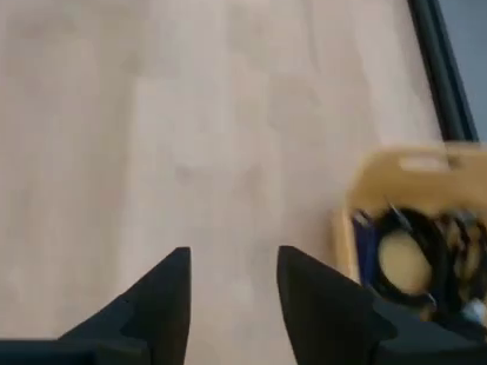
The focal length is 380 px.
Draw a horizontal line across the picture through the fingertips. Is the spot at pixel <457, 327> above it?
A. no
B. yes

A

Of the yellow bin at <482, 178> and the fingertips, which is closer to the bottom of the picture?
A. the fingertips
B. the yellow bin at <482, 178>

A

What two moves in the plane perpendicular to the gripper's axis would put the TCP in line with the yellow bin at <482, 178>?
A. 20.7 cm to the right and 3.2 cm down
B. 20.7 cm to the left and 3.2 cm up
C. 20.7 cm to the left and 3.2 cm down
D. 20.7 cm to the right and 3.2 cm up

A

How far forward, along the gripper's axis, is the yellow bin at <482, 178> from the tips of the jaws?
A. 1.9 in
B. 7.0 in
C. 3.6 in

B

